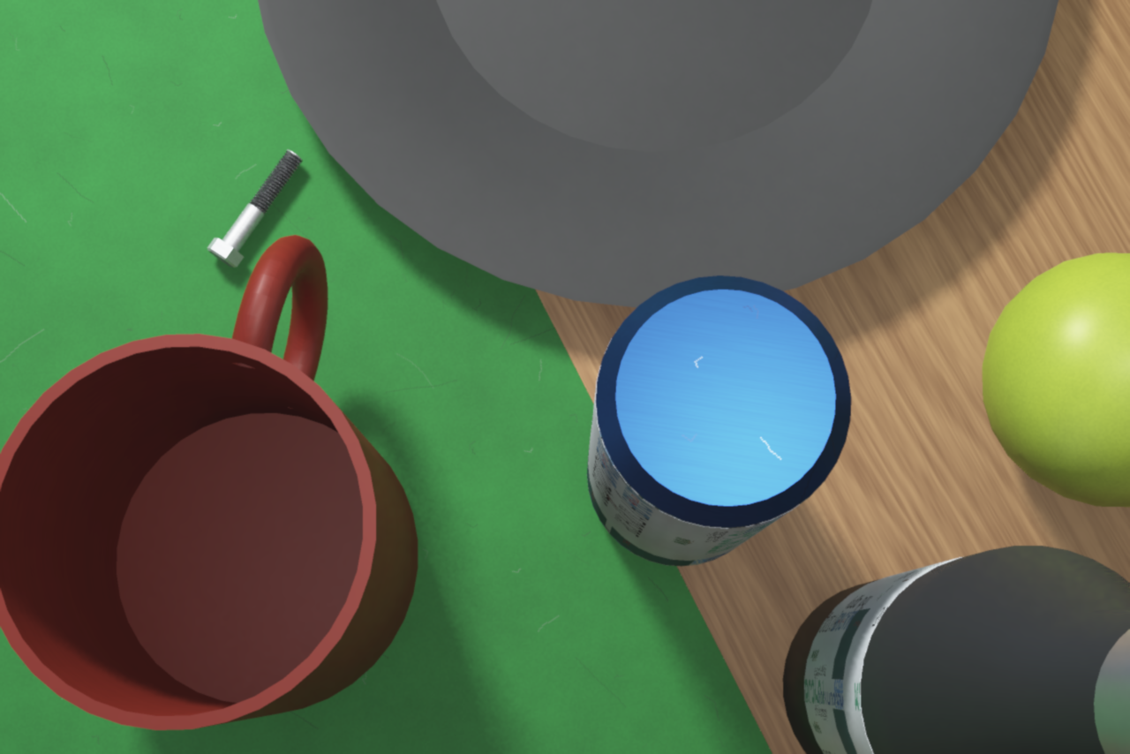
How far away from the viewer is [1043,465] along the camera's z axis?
0.402 meters

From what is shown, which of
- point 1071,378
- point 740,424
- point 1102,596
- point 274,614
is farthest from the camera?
point 274,614

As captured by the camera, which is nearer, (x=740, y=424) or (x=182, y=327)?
(x=740, y=424)

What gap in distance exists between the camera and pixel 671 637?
1.421 feet

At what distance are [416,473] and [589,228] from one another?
0.088 meters

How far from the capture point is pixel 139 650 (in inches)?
16.61

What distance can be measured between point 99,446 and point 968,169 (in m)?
0.254

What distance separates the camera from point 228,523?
43.5 centimetres

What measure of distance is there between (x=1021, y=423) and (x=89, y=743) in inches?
10.72

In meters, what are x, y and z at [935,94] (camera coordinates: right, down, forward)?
(0.110, -0.084, 0.449)

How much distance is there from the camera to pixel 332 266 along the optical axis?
17.86 inches

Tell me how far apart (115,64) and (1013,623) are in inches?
12.84

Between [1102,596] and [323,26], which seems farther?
[323,26]

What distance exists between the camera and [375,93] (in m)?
0.449

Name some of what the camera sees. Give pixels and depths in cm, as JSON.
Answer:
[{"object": "bolt", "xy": [254, 212], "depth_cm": 44.9}]

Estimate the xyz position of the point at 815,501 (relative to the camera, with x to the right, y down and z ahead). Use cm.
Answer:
(7.3, 3.6, 44.0)

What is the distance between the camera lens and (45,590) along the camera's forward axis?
1.209 feet

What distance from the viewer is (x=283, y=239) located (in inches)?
14.88
